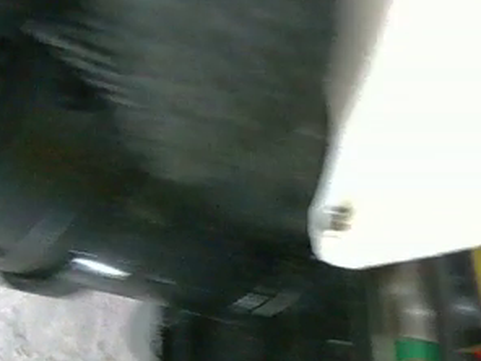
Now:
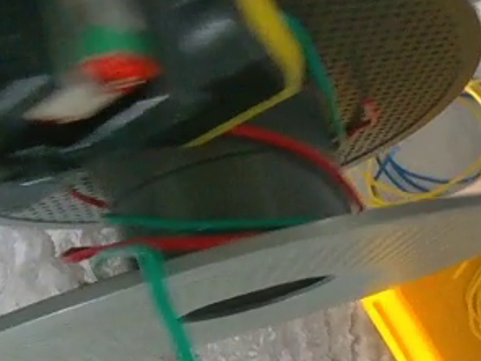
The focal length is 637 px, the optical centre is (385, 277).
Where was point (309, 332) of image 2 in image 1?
out of view
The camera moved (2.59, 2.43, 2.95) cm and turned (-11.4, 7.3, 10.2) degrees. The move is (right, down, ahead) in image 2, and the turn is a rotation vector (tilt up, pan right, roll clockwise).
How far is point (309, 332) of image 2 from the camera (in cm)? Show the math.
Match in image 1: out of view, so can't triangulate
Depth ≈ 42.3 cm
